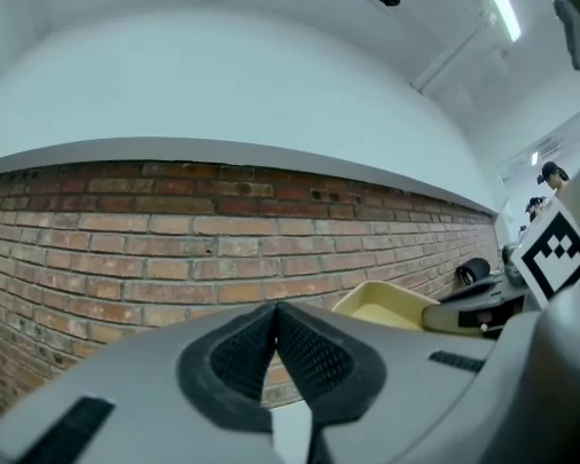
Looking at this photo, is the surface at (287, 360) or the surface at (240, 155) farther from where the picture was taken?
surface at (240, 155)
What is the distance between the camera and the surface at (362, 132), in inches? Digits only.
21.8
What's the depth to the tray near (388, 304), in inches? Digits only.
8.7
